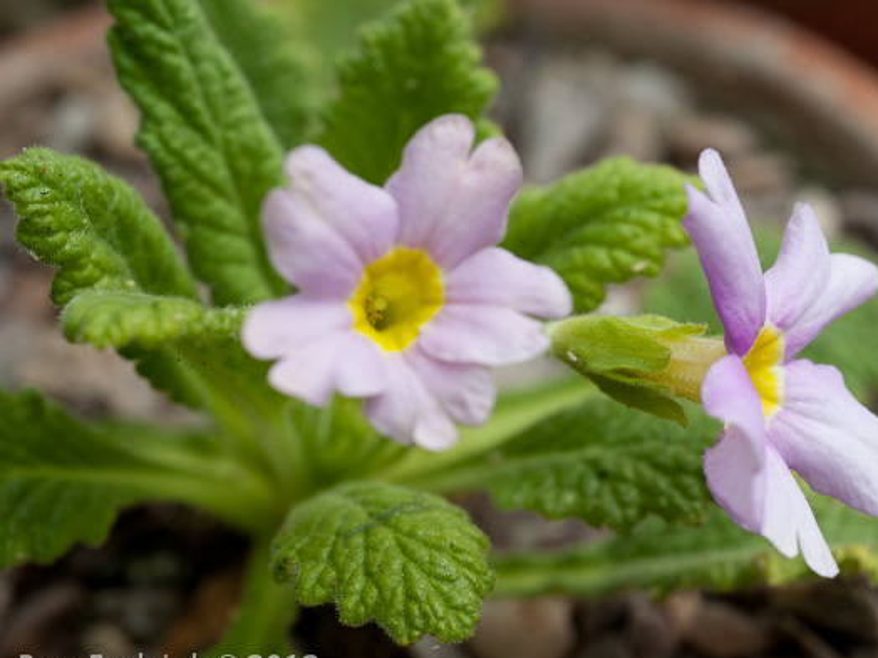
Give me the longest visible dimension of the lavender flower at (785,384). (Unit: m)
0.033m.
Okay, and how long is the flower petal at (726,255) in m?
0.015m.
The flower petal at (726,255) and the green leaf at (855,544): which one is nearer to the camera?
The flower petal.
